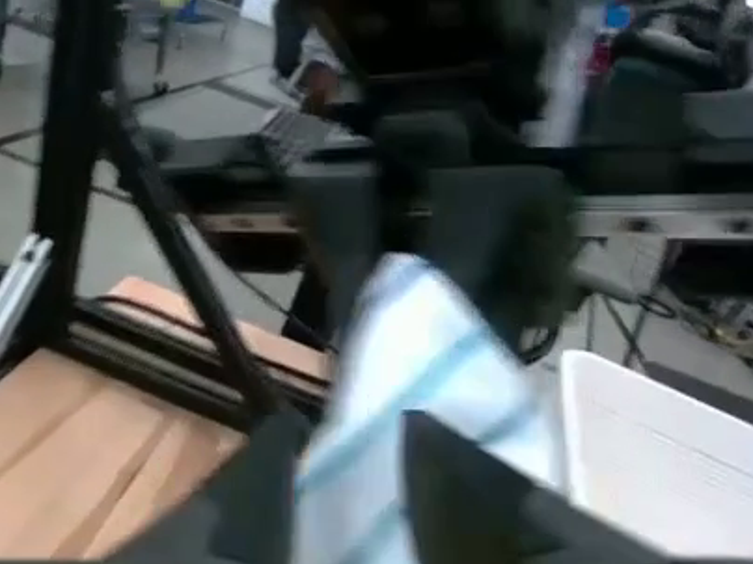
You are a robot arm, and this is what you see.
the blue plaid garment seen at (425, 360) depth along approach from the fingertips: 0.022 m
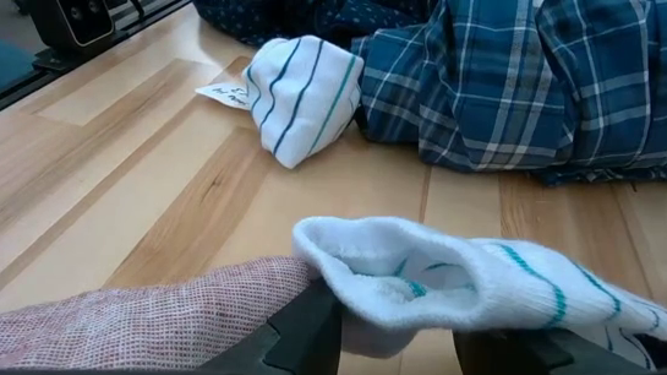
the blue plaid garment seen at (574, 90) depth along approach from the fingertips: 0.132 m
